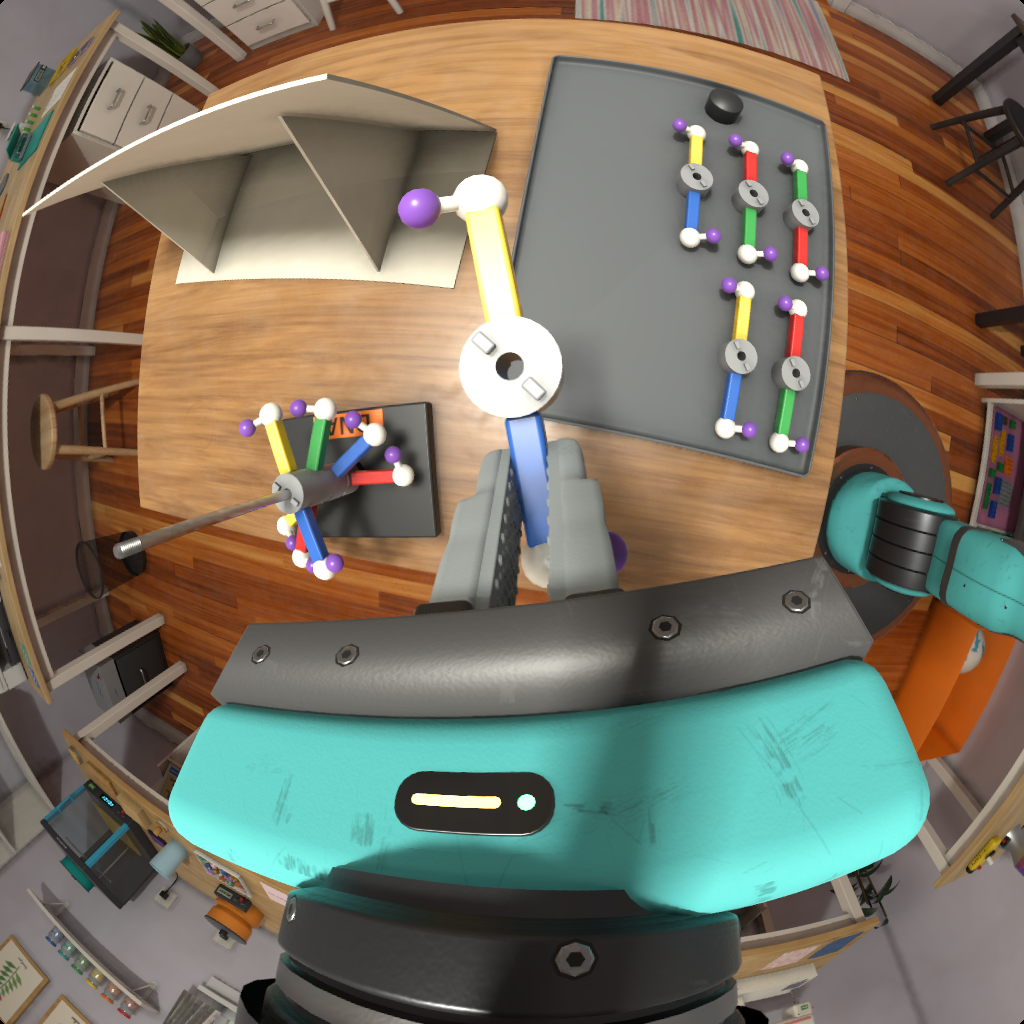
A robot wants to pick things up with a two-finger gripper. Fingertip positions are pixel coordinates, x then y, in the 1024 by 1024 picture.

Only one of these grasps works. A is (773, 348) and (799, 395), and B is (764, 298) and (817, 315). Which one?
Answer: A

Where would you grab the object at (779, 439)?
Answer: [[758, 369], [811, 384]]

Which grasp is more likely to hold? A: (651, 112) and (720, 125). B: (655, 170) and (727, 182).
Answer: B

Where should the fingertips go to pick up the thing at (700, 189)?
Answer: [[666, 183], [717, 191]]

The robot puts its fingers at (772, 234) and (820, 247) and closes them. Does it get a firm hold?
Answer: Yes

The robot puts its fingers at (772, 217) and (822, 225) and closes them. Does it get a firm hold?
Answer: Yes

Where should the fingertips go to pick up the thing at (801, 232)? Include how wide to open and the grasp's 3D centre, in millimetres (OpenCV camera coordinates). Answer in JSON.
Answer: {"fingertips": [[775, 215], [819, 226]], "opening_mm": 53, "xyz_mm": [287, -292, 300]}

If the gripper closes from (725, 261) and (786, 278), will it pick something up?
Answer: No

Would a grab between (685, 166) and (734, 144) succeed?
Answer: No

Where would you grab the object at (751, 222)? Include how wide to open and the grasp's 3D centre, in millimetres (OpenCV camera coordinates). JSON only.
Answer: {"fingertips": [[722, 198], [770, 208]], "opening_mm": 53, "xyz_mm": [230, -302, 306]}

